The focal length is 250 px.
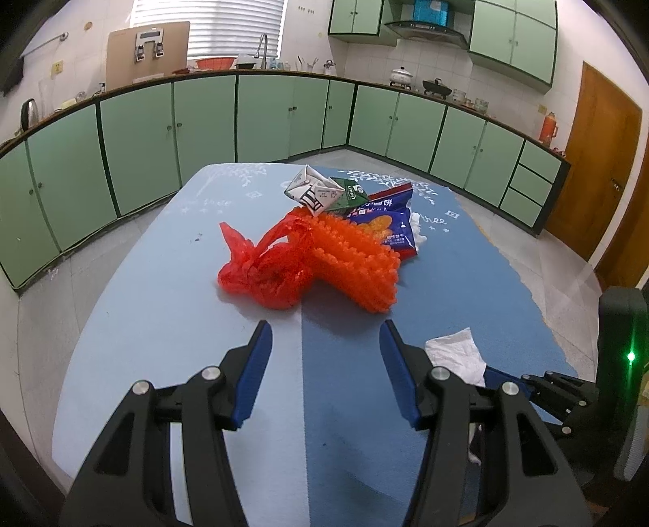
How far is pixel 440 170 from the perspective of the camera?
199.1 centimetres

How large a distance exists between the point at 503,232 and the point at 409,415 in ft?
6.676

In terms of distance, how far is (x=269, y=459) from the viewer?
0.391 feet

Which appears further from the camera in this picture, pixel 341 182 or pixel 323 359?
pixel 341 182

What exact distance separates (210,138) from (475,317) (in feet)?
5.340

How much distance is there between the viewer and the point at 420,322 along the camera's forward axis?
22.0 centimetres

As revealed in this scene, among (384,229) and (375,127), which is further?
(375,127)

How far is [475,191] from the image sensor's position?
186.7 cm

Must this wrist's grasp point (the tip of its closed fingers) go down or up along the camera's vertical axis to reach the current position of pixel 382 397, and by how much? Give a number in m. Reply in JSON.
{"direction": "down", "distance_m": 0.062}

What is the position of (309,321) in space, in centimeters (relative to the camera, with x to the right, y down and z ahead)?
(-1.4, 4.7, 20.9)

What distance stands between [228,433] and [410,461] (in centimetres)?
12.4

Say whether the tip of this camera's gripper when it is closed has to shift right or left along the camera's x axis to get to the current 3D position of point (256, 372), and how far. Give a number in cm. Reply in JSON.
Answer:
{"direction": "left", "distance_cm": 2.8}

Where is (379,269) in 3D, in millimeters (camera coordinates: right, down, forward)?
(38, 2, 176)

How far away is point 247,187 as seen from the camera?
387 mm

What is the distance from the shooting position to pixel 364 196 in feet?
1.021

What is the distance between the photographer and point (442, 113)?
169.3 centimetres

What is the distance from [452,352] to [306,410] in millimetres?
125

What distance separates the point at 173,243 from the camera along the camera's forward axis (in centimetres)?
26.5

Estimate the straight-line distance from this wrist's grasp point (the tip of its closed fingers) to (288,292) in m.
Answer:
0.074

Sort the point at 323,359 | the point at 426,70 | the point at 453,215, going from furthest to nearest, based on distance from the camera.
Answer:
1. the point at 426,70
2. the point at 453,215
3. the point at 323,359

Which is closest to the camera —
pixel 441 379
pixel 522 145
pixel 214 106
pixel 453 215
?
pixel 441 379

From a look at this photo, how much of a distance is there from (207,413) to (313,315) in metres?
0.159

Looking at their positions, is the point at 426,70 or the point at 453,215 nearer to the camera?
the point at 453,215

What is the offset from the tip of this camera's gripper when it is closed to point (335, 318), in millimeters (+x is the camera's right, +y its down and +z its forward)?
(8, 11, 83)

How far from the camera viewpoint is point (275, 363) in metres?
0.176

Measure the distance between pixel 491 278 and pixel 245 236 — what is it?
329mm

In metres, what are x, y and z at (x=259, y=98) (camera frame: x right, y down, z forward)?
(-0.455, -1.141, 1.376)
